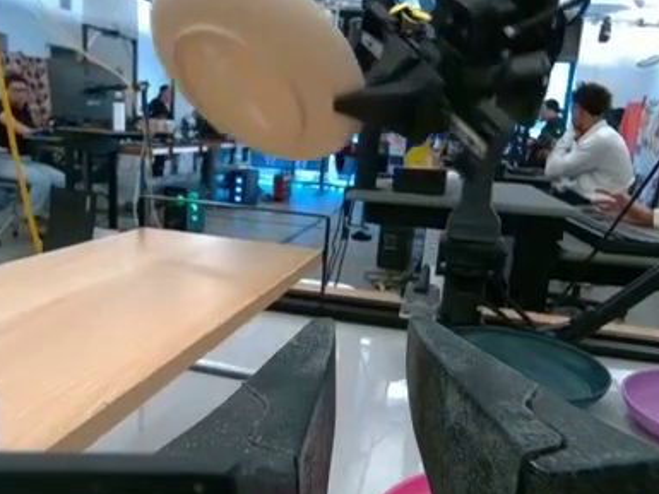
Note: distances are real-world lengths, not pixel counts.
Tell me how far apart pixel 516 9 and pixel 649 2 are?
17.389ft

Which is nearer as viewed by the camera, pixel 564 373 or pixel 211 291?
pixel 211 291

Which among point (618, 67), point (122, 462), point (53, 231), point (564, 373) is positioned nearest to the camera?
point (122, 462)

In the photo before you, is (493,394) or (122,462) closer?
(122,462)

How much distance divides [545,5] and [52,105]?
4.024m

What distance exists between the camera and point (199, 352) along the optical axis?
11.68 inches

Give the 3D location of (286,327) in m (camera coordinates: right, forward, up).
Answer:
(-0.057, 0.726, -0.106)

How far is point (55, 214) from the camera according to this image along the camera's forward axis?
143.90 inches

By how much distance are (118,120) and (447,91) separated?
155.33 inches

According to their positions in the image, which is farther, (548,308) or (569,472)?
(548,308)

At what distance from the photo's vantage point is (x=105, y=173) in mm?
4117

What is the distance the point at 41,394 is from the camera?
0.743 feet

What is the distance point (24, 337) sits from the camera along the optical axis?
281mm

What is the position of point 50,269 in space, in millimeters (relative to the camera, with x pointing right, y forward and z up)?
(-206, 404, -16)

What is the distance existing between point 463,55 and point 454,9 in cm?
3.5

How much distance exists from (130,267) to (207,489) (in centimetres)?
41.1

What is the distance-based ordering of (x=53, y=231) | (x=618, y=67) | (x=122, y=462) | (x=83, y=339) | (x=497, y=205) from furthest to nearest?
(x=618, y=67) > (x=53, y=231) > (x=497, y=205) > (x=83, y=339) > (x=122, y=462)

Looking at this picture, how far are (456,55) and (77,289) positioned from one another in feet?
1.082

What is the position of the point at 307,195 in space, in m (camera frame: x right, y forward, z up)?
(-0.215, 5.258, 0.484)

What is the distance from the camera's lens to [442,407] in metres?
0.082

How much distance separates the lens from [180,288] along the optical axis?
1.236 feet

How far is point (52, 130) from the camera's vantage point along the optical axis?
3668 millimetres

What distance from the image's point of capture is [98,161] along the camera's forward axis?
4.033m
